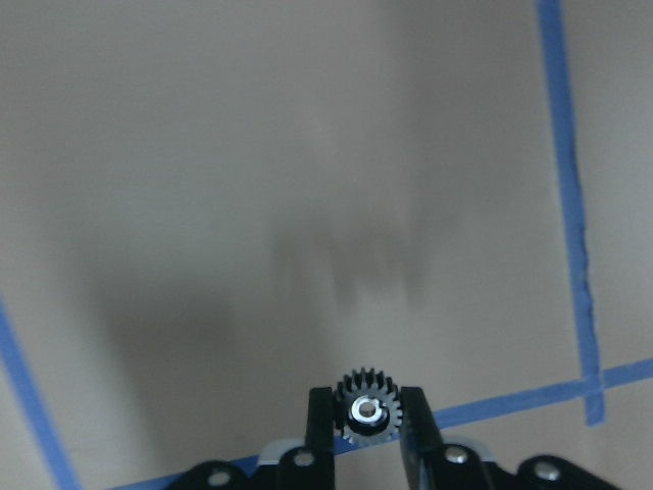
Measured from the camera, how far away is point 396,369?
0.691 ft

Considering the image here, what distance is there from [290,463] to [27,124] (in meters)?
0.159

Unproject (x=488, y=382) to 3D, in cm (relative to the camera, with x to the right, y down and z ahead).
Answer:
(7.2, 6.2, 21.5)

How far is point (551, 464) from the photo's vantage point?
107 mm

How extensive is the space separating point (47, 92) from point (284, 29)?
9.2 cm

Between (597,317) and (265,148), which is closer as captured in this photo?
(265,148)

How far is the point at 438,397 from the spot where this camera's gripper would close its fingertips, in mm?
67

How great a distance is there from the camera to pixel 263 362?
0.205 metres

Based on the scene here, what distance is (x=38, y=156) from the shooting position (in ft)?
0.595

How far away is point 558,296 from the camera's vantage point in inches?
8.24

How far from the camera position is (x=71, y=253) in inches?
7.47

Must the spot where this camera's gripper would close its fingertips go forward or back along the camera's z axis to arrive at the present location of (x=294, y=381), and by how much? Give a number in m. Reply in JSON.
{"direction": "forward", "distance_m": 0.048}

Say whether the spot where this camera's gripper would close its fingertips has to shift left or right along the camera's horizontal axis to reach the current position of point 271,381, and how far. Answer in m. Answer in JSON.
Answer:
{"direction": "left", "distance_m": 0.038}

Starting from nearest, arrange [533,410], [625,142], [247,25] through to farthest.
[247,25] < [625,142] < [533,410]

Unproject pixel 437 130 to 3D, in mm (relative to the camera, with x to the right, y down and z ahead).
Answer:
(43, -47, 190)

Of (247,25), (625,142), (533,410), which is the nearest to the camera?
(247,25)

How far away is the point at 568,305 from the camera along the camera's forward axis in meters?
0.210

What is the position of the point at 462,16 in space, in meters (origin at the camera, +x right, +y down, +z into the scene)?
(0.051, -0.088, 0.182)

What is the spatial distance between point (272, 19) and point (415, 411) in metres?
0.146

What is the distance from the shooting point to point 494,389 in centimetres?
21.6

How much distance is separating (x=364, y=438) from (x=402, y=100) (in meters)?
0.126

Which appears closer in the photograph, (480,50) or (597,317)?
(480,50)

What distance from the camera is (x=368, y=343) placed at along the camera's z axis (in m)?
0.207

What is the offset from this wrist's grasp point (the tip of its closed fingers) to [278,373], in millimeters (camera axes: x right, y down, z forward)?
(-35, -2, 47)

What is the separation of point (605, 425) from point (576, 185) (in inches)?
4.62

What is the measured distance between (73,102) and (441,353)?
181mm

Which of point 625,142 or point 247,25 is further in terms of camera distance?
point 625,142
